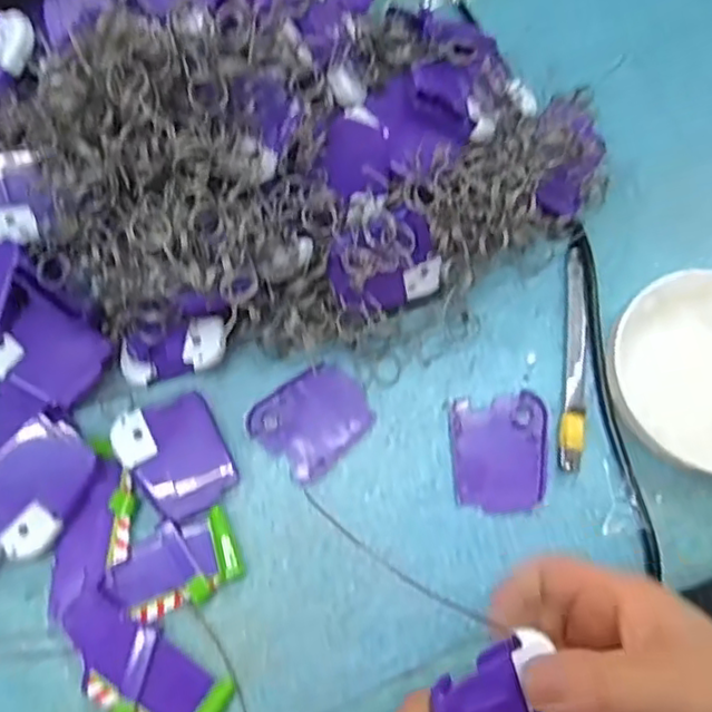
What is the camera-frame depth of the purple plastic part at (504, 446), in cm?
38.1
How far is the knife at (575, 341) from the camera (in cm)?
39.4
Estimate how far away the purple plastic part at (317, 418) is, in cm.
39.1
